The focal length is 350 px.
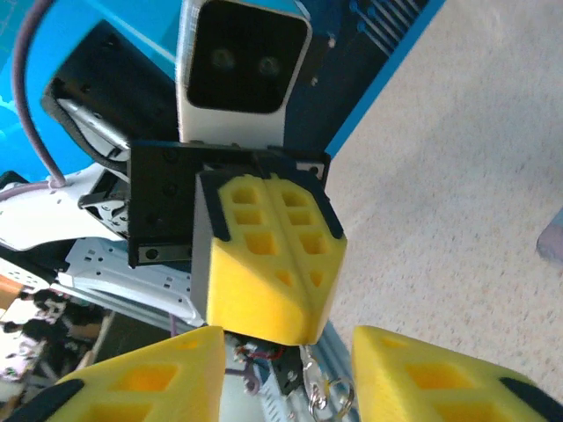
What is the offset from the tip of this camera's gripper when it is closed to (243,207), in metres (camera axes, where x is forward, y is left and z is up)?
(0.028, 0.015, 0.037)

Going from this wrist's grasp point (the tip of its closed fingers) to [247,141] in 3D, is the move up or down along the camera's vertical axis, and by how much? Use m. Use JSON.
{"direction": "up", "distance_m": 0.069}

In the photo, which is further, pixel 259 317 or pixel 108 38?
pixel 108 38

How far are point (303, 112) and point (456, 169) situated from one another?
40.9 cm

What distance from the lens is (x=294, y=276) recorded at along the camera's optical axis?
0.345 feet

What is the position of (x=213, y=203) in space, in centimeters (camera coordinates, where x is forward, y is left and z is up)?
(11.7, 2.4, 0.4)

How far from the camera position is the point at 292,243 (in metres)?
0.12

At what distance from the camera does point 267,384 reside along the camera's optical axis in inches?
21.28

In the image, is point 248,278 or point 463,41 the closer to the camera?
point 248,278

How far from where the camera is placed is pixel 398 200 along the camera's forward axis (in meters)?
0.51

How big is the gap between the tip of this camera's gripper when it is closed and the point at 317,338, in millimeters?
14

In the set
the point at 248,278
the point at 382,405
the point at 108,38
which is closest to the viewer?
the point at 382,405

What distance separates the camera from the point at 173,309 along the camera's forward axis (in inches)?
18.24

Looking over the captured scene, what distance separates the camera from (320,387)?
0.44 m

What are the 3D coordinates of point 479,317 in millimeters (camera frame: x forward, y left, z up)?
(332, -191, -100)

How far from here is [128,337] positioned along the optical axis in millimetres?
2069

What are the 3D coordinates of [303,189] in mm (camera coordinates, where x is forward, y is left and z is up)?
(141, -9, 10)

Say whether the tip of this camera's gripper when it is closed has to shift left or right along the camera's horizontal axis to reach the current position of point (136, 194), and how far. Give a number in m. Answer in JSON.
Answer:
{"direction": "left", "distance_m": 0.063}

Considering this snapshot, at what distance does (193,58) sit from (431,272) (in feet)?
1.20

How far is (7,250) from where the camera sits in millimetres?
383

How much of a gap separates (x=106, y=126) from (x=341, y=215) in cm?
46.7

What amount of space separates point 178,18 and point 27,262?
1.655ft

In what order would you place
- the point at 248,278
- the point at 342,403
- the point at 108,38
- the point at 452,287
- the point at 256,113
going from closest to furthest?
the point at 248,278 < the point at 256,113 < the point at 108,38 < the point at 452,287 < the point at 342,403

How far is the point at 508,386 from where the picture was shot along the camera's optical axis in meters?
0.06

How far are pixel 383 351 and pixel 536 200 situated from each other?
35.8 centimetres
